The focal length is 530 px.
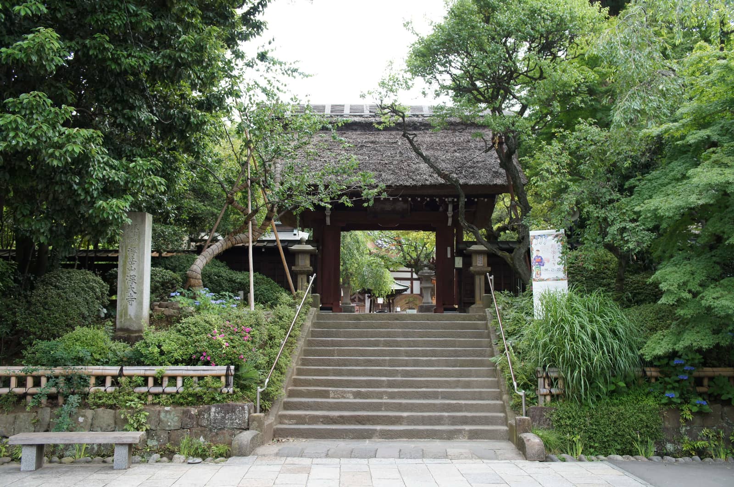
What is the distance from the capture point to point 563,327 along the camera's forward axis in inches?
273

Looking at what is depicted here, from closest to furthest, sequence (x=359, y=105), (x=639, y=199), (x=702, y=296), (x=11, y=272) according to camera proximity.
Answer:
(x=702, y=296), (x=639, y=199), (x=11, y=272), (x=359, y=105)

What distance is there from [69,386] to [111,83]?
160 inches

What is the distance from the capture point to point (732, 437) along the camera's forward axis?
6.35 m

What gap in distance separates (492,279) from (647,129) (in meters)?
4.82

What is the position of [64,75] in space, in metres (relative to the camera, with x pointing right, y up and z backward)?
(-4.16, 2.31, -7.24)

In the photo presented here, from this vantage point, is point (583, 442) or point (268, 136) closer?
point (583, 442)

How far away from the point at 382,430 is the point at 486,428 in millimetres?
1372

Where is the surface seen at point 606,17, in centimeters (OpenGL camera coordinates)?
(574, 543, -1262)

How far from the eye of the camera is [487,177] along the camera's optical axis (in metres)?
10.9

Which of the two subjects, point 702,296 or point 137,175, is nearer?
point 702,296

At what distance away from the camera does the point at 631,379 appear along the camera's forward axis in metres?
6.78

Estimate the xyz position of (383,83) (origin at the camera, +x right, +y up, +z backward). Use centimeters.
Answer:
(29, 288, -945)

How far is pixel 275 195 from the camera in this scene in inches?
367

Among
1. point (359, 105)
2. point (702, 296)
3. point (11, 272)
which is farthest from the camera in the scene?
point (359, 105)

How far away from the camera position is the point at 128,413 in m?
6.26

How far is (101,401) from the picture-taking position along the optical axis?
6.32 metres

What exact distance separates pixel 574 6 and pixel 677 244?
4809mm

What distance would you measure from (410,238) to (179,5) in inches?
638

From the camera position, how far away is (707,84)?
6.14 metres

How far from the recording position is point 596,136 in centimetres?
777

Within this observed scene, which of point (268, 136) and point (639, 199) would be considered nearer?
point (639, 199)

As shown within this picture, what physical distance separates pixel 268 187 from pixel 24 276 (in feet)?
14.1
